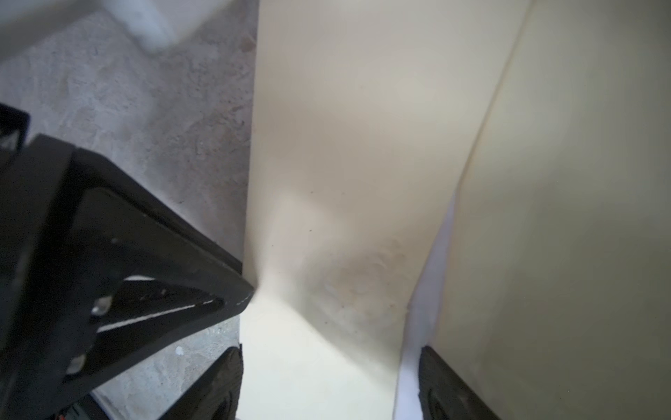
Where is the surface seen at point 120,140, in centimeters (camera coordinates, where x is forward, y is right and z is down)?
(15.7, -13.5, -5.4)

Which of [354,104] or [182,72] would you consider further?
[182,72]

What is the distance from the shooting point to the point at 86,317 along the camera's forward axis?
0.066m

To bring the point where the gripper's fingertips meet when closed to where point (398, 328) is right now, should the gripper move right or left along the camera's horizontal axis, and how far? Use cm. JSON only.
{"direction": "right", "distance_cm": 3.2}

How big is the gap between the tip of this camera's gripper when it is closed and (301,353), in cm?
3.0

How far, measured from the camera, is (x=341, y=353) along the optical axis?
0.360ft

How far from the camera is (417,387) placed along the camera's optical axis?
0.097 m

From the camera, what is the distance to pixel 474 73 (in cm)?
7.3

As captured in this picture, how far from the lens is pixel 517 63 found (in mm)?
68

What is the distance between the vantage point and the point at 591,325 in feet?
0.232

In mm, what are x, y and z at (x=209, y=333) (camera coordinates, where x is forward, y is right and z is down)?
(152, -73, 64)

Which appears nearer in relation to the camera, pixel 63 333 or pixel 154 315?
pixel 63 333

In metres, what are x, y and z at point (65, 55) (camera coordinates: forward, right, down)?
(0.167, -0.182, -0.114)

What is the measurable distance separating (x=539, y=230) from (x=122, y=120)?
8.79 inches

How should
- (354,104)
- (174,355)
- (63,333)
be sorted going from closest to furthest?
(63,333)
(354,104)
(174,355)

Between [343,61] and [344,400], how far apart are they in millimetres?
139

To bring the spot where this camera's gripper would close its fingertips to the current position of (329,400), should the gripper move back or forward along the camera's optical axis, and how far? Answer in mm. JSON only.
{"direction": "forward", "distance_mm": 23}

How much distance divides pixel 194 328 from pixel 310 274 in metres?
0.055

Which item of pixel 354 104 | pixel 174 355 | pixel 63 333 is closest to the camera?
pixel 63 333

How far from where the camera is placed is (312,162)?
0.101 m

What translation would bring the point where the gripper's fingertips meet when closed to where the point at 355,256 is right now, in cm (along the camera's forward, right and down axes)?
(0.6, 1.5, -3.8)

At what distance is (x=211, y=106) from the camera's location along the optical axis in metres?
0.121

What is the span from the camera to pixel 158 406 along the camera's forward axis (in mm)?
197

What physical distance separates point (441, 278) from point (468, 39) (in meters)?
0.073

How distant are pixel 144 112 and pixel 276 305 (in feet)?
0.442

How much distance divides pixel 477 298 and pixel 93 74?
251 mm

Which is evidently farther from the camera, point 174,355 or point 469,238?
point 174,355
